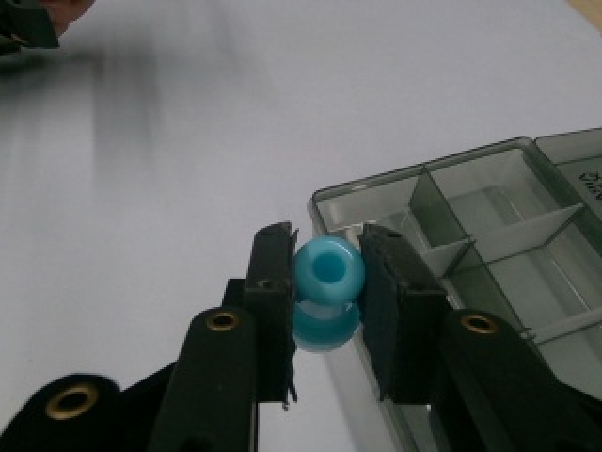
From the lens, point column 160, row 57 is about 34.1 centimeters away.
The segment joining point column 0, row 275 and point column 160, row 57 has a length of 21.1 centimeters.
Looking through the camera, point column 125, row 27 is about 36.5 centimeters away.
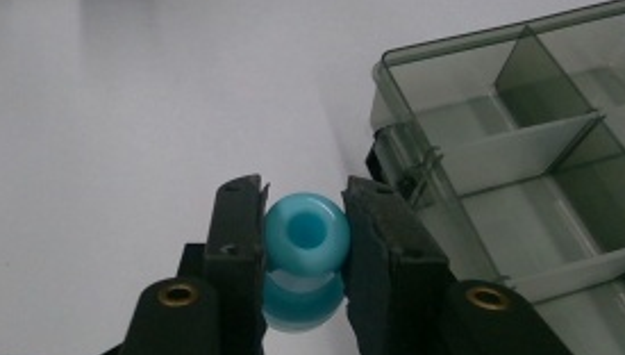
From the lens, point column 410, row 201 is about 19.6 centimeters away.
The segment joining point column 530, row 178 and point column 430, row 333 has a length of 16.6 centimeters.
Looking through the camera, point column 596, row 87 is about 25.0 centimeters away.
